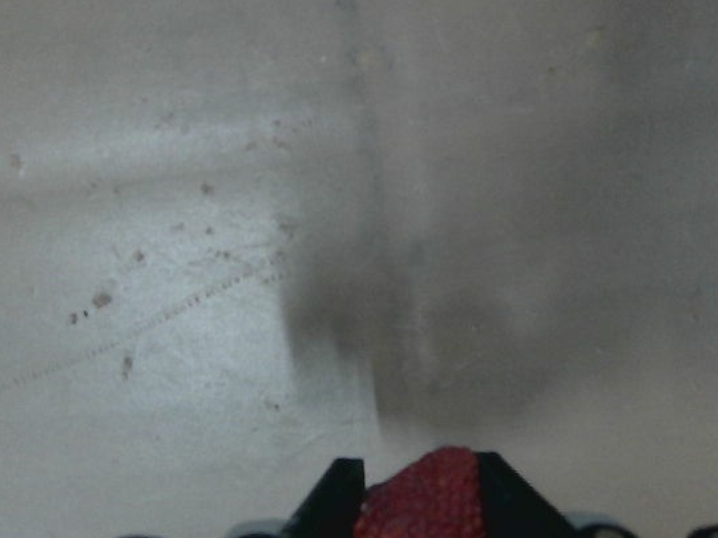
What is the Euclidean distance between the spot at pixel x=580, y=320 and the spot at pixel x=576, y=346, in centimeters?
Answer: 0.7 cm
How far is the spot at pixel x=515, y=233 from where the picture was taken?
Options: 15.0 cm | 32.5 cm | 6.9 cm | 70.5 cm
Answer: 15.0 cm
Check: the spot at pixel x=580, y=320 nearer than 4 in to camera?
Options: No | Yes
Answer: No
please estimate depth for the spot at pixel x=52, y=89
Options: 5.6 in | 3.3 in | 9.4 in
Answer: 5.6 in
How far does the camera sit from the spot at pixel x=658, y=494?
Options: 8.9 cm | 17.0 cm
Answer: 17.0 cm
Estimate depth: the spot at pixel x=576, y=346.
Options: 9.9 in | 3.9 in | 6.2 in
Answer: 6.2 in
